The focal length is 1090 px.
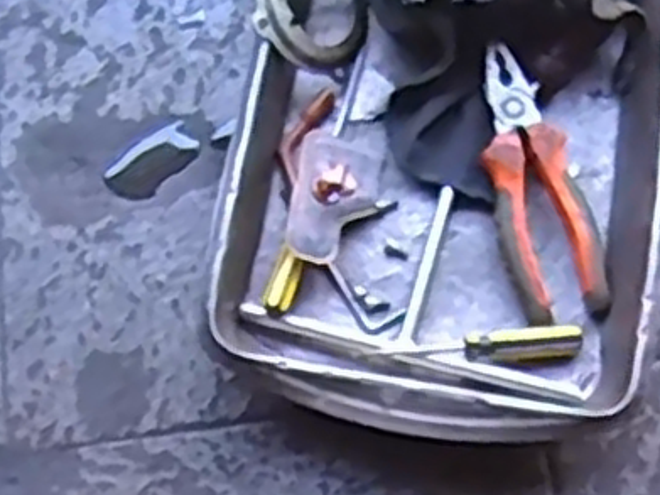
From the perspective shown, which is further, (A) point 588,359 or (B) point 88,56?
(B) point 88,56

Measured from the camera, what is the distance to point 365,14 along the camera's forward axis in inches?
26.99

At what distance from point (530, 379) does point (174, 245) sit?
22.1 centimetres

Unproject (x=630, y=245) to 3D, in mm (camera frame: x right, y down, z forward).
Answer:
(170, -1, 619)

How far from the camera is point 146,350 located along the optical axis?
63.1 cm

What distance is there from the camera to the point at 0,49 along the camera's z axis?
2.284 feet

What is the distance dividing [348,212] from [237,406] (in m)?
0.13

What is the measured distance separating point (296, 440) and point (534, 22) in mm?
280

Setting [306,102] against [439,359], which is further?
[306,102]

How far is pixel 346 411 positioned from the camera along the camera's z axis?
577 mm

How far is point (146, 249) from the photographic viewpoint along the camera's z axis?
65.2 cm

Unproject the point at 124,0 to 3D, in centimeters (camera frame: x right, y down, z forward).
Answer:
(-13.4, -16.0, 70.8)

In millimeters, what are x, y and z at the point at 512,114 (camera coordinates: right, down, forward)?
(108, -79, 647)

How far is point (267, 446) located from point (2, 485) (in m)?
0.15

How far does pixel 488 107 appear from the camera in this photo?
2.140 ft

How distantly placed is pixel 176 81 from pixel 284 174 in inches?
3.78

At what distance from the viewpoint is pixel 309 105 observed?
0.67m

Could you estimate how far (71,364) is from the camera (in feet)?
2.06

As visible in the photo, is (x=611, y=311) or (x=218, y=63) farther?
(x=218, y=63)

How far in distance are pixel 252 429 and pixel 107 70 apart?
0.25 meters

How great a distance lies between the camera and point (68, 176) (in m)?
0.67
